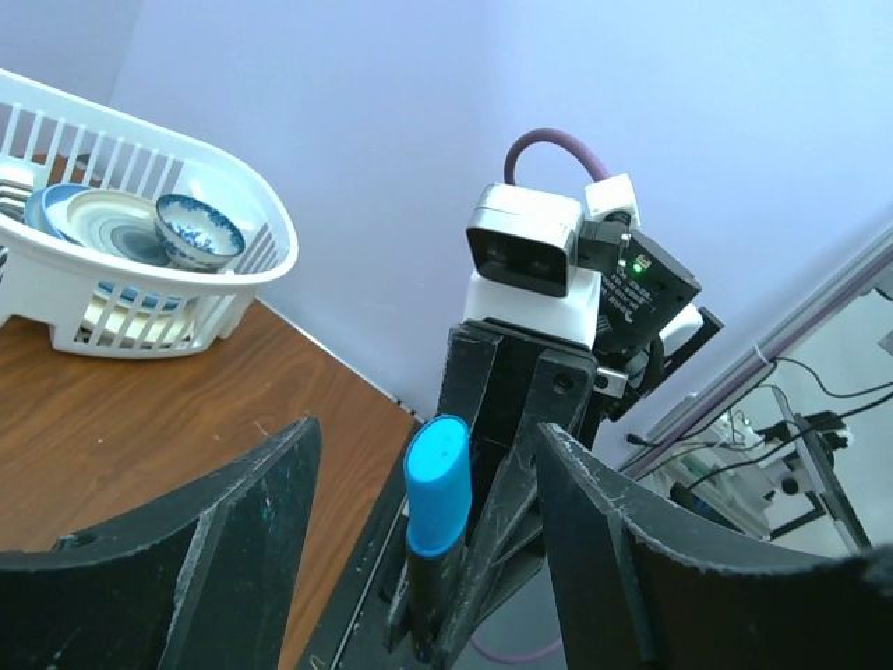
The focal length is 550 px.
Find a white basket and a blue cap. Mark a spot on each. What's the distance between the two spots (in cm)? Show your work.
White basket: pixel (50, 278), depth: about 51.1 cm
Blue cap: pixel (438, 461), depth: about 15.3 cm
Gap across the image: about 39.1 cm
Depth gap = 51.1 - 15.3 = 35.8 cm
Distance = sqrt(gap across the image^2 + depth gap^2) = sqrt(39.1^2 + 35.8^2) = 53.0 cm
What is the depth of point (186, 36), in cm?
80.3
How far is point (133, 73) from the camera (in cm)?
84.2
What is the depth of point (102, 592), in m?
0.054
